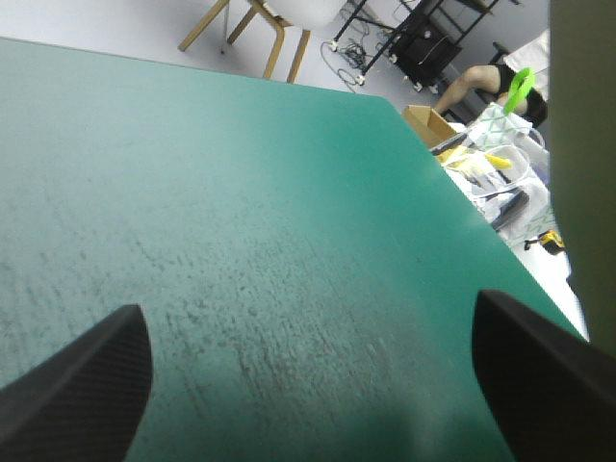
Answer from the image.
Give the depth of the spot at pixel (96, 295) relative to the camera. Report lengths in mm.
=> 357 mm
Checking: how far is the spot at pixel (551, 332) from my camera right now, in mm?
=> 93 mm
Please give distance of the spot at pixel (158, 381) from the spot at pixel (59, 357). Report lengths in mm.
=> 274 mm
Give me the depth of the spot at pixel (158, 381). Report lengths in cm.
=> 34.2 cm
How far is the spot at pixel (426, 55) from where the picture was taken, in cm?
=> 400.5 cm
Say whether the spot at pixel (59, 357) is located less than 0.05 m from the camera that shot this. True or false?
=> false
